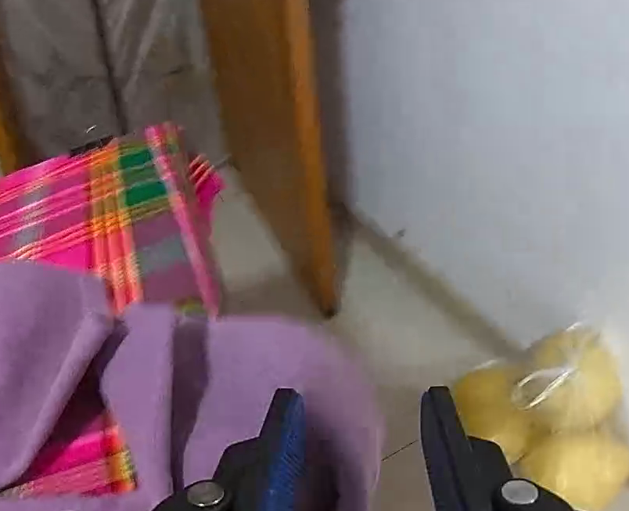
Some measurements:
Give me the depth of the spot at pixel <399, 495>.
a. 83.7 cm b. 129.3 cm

a. 83.7 cm

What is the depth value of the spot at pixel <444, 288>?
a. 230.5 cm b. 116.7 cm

b. 116.7 cm

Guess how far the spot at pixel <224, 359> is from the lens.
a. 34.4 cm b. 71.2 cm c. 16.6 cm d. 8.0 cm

c. 16.6 cm

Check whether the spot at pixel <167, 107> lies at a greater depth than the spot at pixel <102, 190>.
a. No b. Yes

b. Yes

